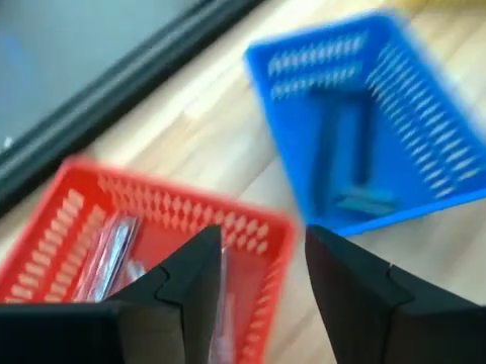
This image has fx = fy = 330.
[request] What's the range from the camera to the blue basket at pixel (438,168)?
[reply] Estimated at 219 millimeters.
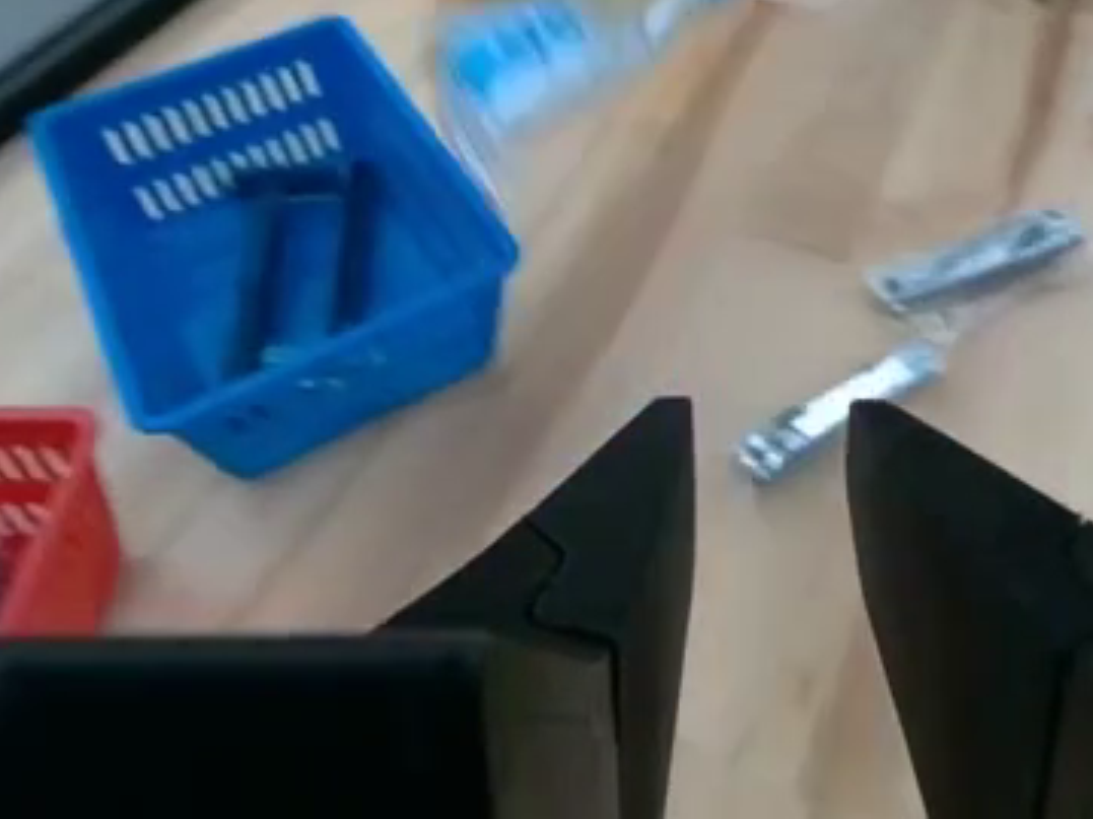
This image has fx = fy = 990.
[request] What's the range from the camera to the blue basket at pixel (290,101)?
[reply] Estimated at 375 millimeters.
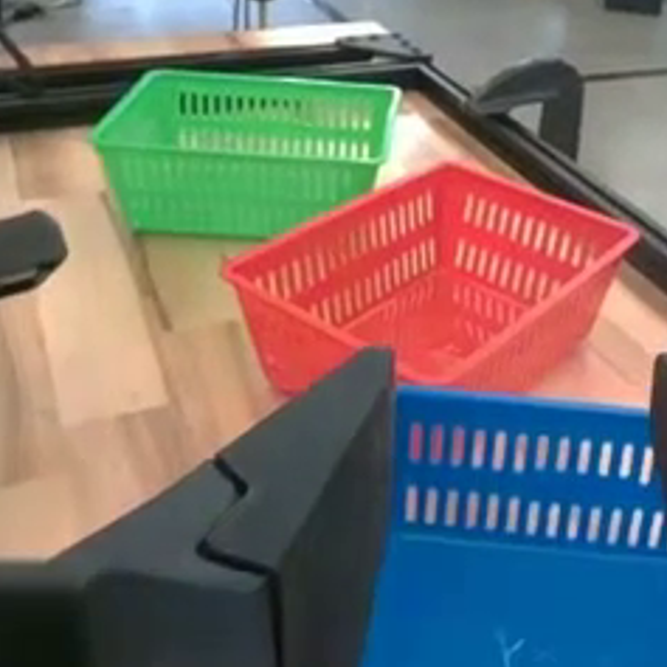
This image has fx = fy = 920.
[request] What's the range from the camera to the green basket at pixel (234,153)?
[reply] Estimated at 462 millimeters.
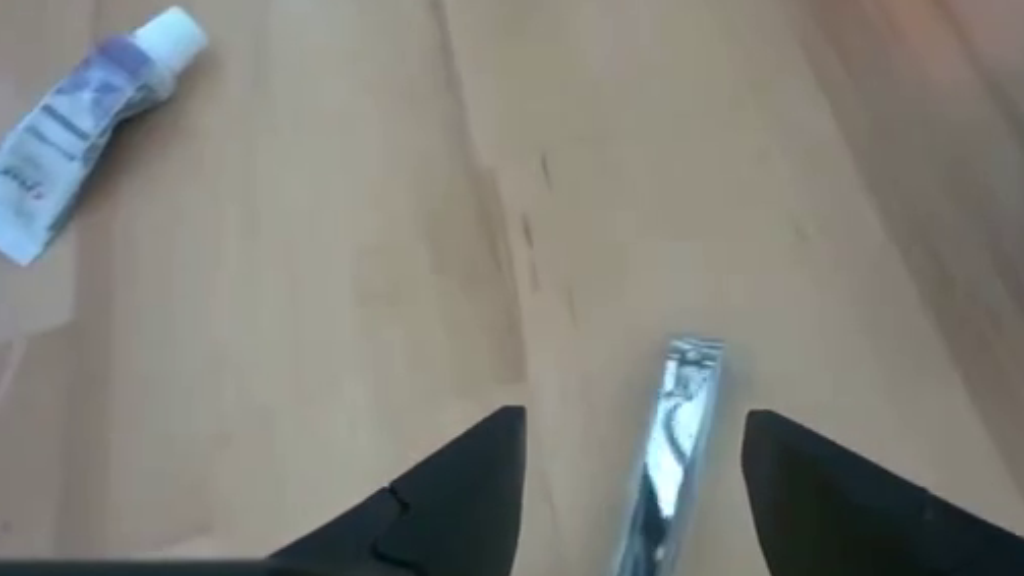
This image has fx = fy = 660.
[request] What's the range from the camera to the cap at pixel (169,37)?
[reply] Estimated at 229 millimeters.
